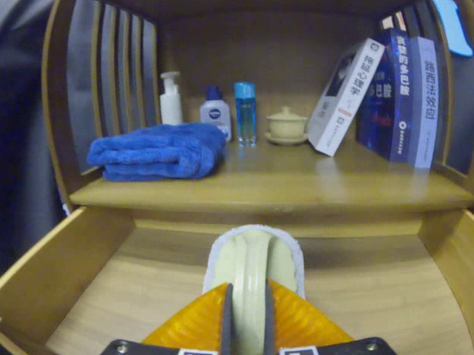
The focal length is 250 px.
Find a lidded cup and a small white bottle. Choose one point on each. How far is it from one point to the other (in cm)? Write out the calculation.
Lidded cup: pixel (287, 126), depth ≈ 43.4 cm
Small white bottle: pixel (216, 112), depth ≈ 46.5 cm
Offset in the image plane ≈ 14.1 cm
Depth offset = 46.5 - 43.4 = 3.1 cm
Total distance = sqrt(offset in the image plane^2 + depth offset^2) = sqrt(14.1^2 + 3.1^2) = 14.4 cm
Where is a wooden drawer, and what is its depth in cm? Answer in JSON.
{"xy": [50, 271], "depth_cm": 20.1}
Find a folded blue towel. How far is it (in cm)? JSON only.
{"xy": [157, 152], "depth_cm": 27.8}
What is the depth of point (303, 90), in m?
0.503
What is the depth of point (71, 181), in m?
0.263
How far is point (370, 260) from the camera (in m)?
0.305
